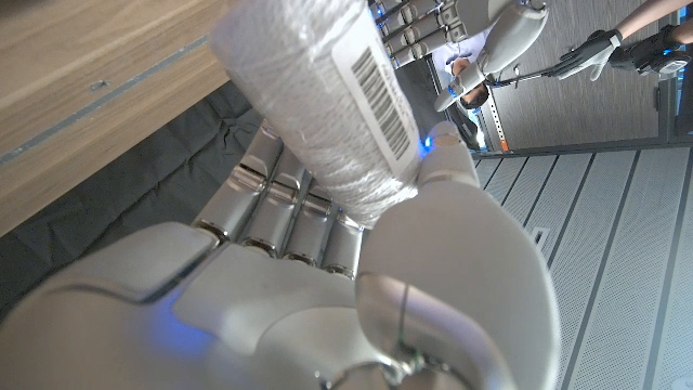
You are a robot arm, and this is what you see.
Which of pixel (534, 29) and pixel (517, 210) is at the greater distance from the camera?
pixel (517, 210)
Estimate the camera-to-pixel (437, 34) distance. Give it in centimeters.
29.4
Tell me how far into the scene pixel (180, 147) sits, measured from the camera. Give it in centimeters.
55.5
